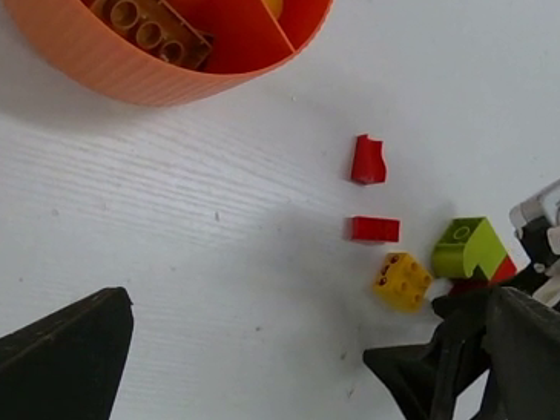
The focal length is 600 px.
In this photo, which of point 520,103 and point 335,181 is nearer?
point 335,181

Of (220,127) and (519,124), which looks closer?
(220,127)

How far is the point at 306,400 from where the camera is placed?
38.1 centimetres

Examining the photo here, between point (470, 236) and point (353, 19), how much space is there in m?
0.18

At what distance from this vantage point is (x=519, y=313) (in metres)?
0.12

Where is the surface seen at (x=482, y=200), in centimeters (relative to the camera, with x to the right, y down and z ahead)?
(16.8, -0.8, 48.6)

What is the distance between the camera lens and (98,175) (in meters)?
0.32

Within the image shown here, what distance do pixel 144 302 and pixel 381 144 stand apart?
0.19 meters

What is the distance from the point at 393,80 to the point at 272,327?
201mm

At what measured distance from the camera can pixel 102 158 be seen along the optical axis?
0.32 m

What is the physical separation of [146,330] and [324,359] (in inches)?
4.84

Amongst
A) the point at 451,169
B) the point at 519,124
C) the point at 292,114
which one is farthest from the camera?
the point at 519,124

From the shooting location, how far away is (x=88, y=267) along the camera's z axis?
31.5 cm

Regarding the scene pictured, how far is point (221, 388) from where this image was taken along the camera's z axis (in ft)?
1.15

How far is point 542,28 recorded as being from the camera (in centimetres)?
54.7

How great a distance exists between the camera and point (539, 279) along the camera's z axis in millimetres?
311

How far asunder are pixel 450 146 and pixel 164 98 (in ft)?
0.84

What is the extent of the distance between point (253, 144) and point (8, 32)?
14.2cm

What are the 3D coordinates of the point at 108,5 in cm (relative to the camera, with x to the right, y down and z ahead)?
(-7.0, -8.3, 25.4)

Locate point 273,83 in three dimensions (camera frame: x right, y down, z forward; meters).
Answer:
(-0.003, -0.079, 0.383)

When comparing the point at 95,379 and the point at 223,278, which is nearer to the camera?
the point at 95,379

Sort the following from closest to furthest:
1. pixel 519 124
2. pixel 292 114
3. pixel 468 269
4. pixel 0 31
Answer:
pixel 0 31
pixel 292 114
pixel 468 269
pixel 519 124

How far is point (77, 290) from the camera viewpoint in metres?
0.31
